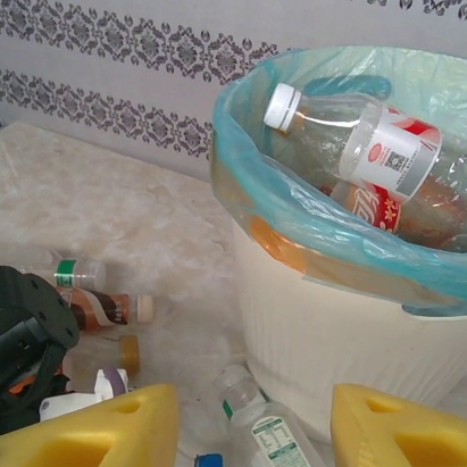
The horizontal direction the red-and-white label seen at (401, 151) must move in the image to reach the bottle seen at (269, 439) is left.
Sliding the red-and-white label over to the bottle would move it in the image in this vertical direction: down.
